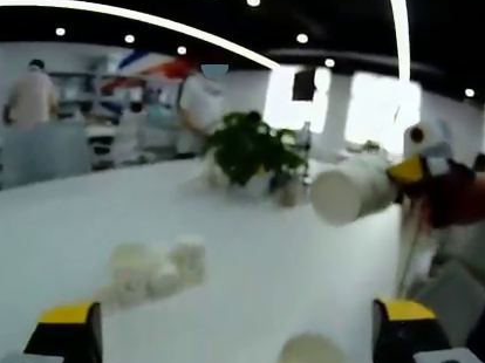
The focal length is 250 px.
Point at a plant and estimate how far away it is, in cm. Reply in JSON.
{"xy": [247, 149], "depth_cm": 80.0}
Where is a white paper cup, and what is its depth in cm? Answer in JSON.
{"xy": [311, 361], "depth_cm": 20.3}
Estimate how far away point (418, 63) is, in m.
3.063
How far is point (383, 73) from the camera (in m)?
4.070
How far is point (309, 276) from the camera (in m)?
0.494
